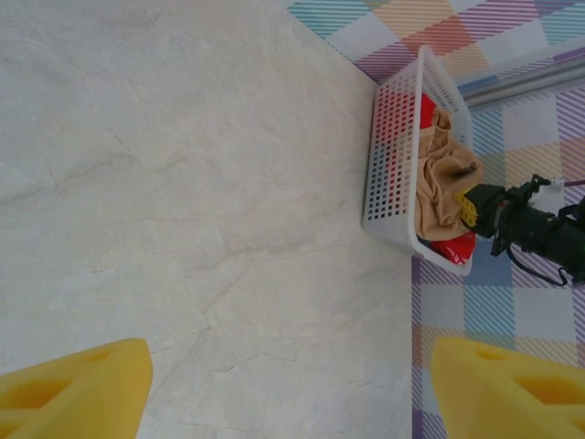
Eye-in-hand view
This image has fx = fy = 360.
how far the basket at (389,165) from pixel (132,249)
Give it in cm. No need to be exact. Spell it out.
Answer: Forty-one centimetres
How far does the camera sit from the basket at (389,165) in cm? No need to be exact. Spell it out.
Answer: Fifty-seven centimetres
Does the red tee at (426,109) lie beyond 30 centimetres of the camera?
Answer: Yes
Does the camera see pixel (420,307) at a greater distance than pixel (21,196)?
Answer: Yes
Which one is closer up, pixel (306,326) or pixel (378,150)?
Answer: Pixel (306,326)
